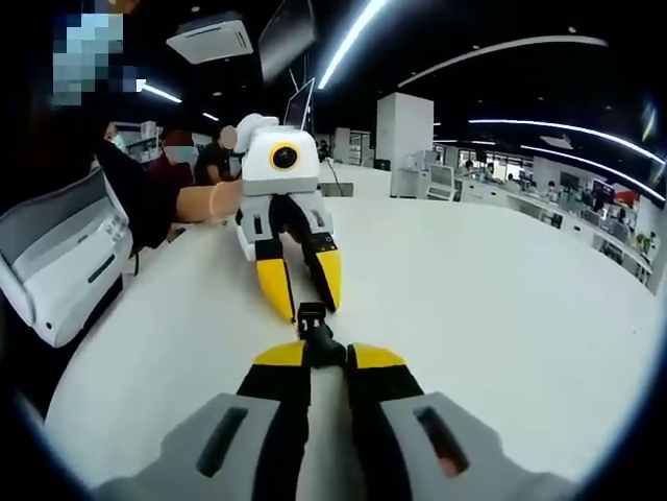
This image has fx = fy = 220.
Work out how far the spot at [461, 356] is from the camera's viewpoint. About 11.6 cm
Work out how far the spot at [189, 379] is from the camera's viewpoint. About 9.4 cm
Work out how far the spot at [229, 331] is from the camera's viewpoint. About 13.9 cm
